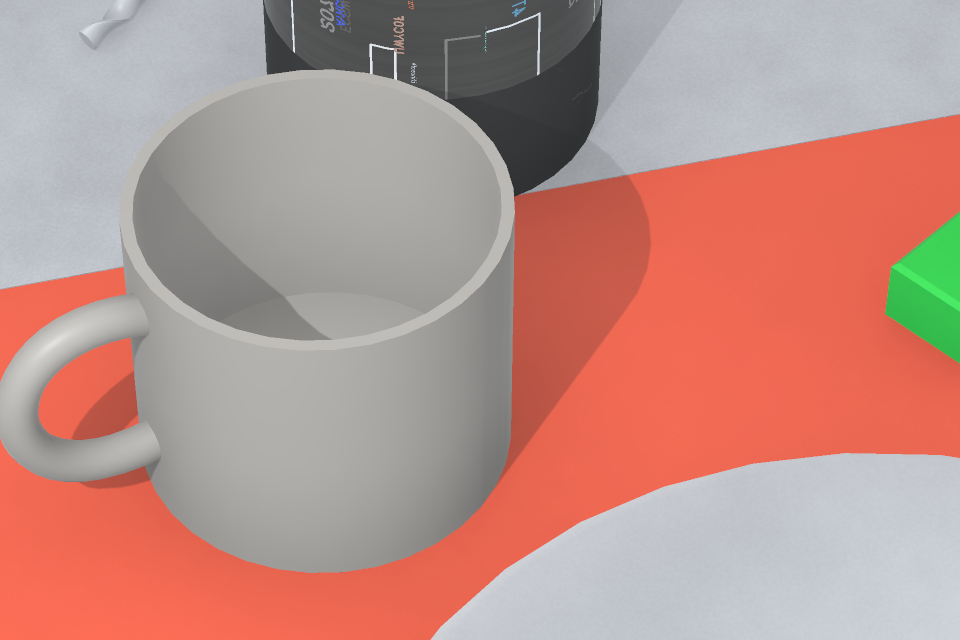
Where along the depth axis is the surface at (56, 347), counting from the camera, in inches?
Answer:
Roughly 31.6 inches.
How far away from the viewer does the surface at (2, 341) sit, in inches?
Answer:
Roughly 35.1 inches.
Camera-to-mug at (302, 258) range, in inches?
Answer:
Roughly 35.0 inches.
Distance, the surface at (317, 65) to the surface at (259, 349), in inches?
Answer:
Roughly 5.2 inches.
